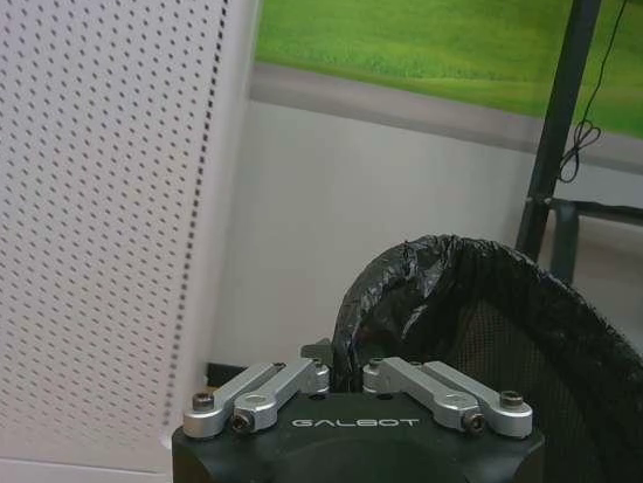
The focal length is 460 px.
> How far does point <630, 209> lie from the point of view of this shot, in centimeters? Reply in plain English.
From the viewpoint of this photo, point <630, 209> is 86.5 centimeters away.
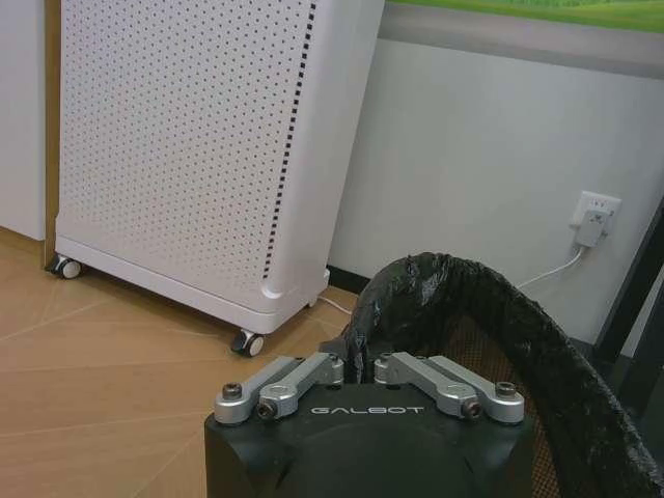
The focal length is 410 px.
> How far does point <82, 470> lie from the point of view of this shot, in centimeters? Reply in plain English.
From the viewpoint of this photo, point <82, 470> is 50.2 centimeters away.
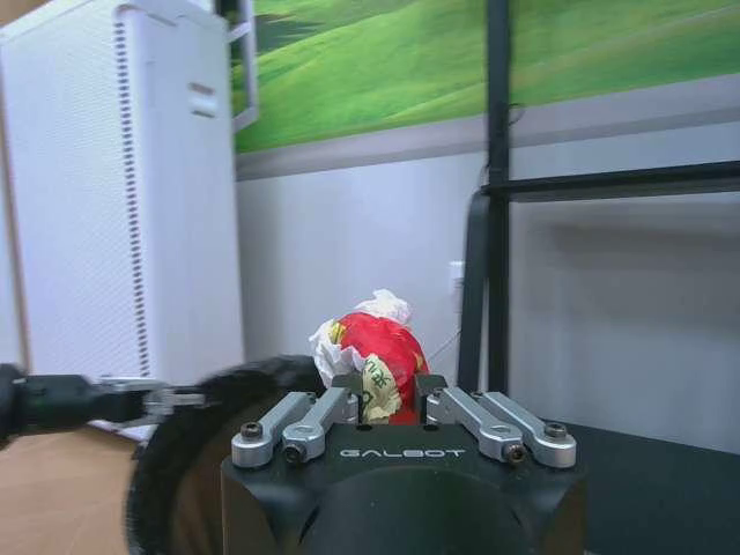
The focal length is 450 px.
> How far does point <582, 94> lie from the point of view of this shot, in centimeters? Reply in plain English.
From the viewpoint of this photo, point <582, 94> is 94.0 centimeters away.
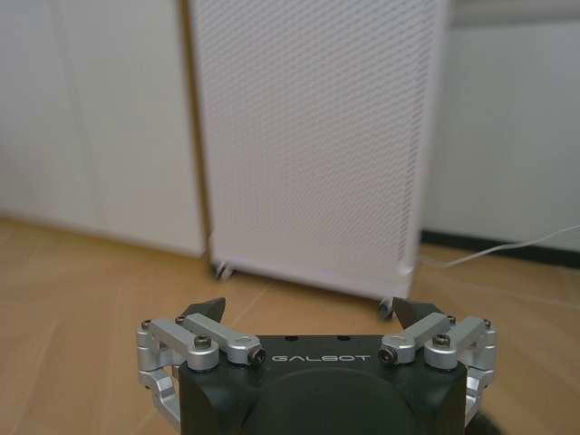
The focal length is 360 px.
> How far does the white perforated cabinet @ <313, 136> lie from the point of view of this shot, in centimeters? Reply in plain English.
From the viewpoint of this photo, the white perforated cabinet @ <313, 136> is 74.1 centimeters away.
